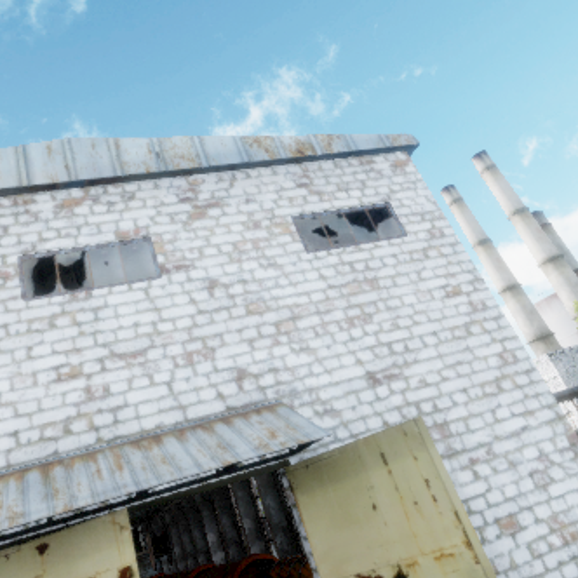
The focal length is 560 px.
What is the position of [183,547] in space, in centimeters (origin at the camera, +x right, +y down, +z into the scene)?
(-874, 1997, 4771)

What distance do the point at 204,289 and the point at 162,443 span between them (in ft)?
11.0

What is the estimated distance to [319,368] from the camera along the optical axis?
1224 centimetres

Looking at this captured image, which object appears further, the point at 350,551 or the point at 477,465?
the point at 477,465

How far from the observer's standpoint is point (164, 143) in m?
13.1

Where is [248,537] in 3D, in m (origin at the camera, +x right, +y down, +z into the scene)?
(-2.46, 12.67, 32.15)

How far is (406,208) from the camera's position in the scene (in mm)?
15094

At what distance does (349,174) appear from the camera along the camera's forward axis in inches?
590

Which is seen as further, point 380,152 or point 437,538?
point 380,152

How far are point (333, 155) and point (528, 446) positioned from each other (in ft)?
25.4

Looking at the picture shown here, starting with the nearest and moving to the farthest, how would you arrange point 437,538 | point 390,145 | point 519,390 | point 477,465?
point 437,538, point 477,465, point 519,390, point 390,145

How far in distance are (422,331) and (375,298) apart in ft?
3.99

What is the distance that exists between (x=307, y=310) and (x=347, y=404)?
6.72ft

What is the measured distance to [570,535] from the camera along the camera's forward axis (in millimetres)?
12569

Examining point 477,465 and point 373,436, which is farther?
point 477,465

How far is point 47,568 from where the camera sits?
28.0ft

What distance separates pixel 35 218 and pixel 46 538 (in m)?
6.17

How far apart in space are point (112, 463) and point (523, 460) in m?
8.28

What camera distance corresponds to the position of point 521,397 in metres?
13.6

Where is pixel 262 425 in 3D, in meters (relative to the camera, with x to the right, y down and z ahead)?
(-0.55, 2.32, 10.50)

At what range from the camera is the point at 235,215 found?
43.4ft

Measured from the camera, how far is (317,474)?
1077cm

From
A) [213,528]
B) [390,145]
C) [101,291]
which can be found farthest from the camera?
[213,528]
